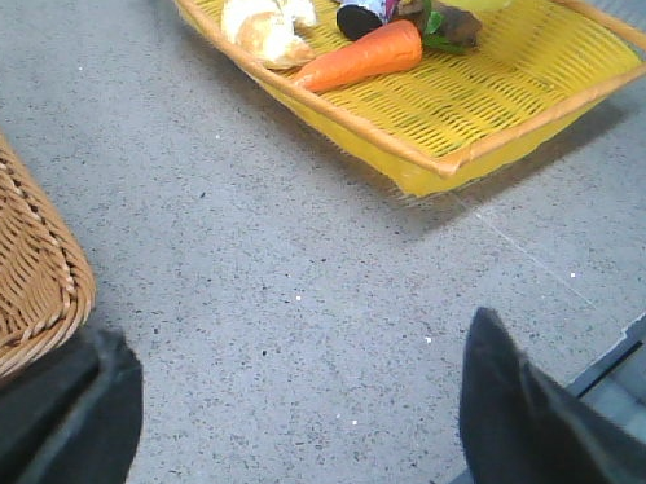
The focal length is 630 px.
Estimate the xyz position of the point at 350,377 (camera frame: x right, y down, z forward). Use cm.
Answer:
(1.5, 7.4, 34.6)

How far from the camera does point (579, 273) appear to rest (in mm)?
420

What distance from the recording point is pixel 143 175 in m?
0.446

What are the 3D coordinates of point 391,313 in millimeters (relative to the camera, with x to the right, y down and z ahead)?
(41, 43, 381)

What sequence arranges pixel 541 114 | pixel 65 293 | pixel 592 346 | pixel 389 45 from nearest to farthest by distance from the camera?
pixel 65 293 → pixel 592 346 → pixel 541 114 → pixel 389 45

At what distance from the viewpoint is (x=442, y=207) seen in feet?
1.485

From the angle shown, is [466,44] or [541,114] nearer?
[541,114]

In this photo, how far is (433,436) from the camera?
0.327m

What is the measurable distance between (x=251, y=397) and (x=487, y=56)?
413 mm

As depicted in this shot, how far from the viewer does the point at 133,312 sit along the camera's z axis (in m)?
0.362

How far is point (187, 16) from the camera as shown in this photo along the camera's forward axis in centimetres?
50.3

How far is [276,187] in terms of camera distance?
0.451m

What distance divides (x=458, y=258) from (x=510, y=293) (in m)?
0.040

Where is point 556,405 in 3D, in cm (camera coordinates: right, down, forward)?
(3.1, 2.2, 8.7)

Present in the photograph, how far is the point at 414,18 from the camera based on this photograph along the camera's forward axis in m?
0.583

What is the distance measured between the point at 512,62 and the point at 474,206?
0.201 metres

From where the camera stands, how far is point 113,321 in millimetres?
356

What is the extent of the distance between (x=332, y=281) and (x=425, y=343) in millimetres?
69

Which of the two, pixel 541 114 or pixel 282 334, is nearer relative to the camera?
pixel 282 334

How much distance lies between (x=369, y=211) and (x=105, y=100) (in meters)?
0.234

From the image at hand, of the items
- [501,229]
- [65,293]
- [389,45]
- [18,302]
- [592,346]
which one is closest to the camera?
[65,293]

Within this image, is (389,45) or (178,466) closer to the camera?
(178,466)

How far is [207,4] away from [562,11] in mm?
312
